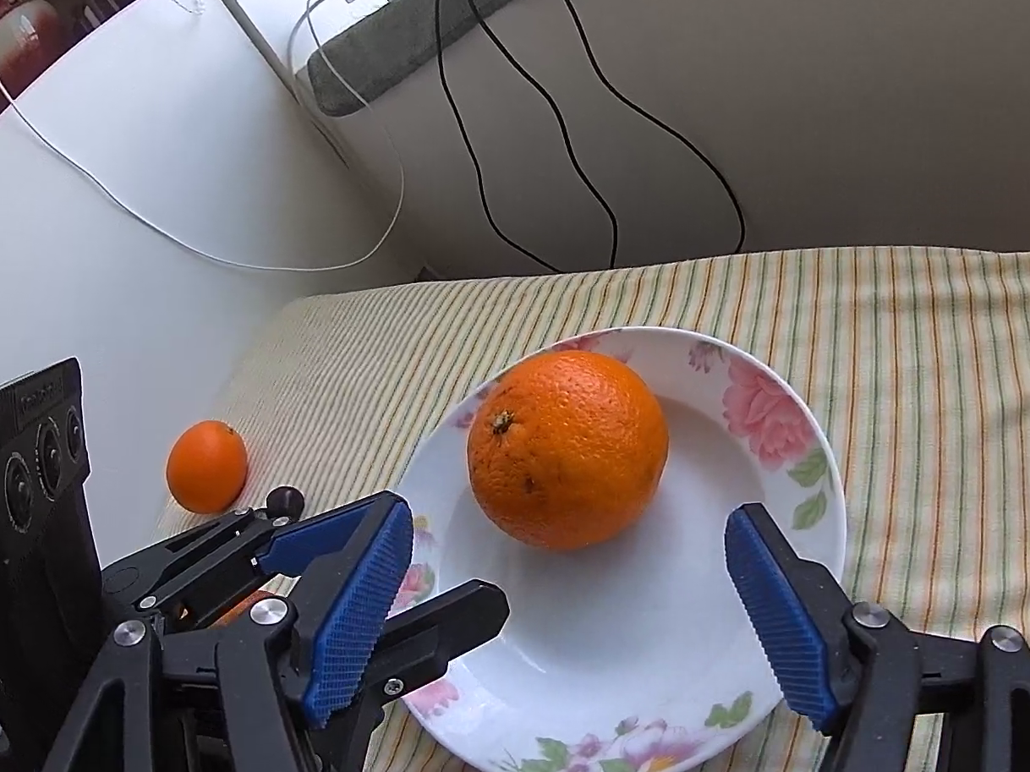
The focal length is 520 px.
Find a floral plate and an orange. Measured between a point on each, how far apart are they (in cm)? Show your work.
Floral plate: pixel (625, 668), depth ≈ 15.9 cm
Orange: pixel (568, 443), depth ≈ 16.2 cm
Offset across the image ≈ 8.3 cm
Depth offset = 16.2 - 15.9 = 0.3 cm
Total distance = √(offset across the image² + depth offset²) = √(8.3² + 0.3²) = 8.3 cm
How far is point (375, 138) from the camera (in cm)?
49.2
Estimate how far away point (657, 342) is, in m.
0.210
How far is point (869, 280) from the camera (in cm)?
21.5
